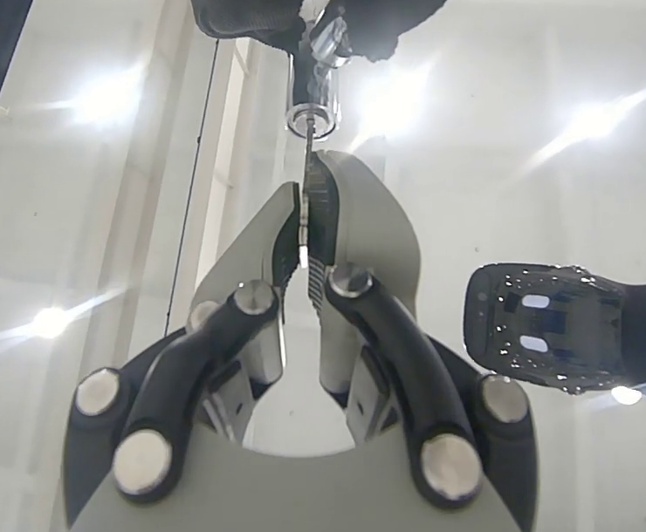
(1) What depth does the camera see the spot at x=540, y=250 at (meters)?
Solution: About 3.403 m.
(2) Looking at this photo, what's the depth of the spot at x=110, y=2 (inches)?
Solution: About 134.6 in.
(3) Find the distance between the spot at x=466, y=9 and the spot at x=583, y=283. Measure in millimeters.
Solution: About 3597 mm.
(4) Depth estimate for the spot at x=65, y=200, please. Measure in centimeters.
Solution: About 345.8 cm.
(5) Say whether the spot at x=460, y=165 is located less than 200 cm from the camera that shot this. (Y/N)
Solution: N.
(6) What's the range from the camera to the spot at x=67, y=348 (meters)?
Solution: About 3.500 m.
